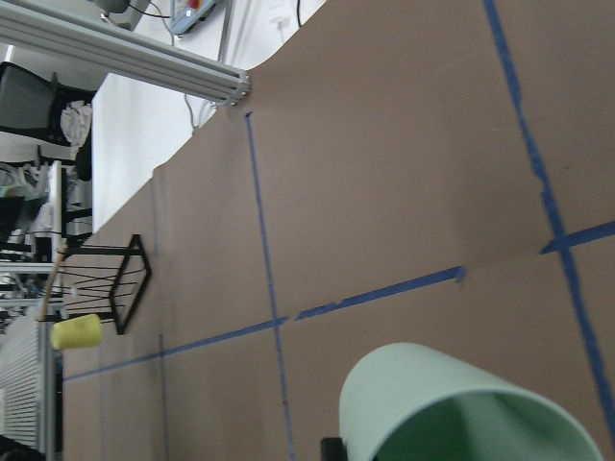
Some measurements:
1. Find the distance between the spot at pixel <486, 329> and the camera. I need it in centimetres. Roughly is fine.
40 centimetres.
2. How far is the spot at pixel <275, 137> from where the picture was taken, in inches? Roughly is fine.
26 inches.
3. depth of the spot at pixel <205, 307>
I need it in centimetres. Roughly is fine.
80 centimetres.
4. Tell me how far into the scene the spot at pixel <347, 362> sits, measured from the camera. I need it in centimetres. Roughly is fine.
53 centimetres.
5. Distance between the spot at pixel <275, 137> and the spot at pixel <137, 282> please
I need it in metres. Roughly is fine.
0.57 metres.
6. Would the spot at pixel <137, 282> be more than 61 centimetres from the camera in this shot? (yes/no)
Yes.
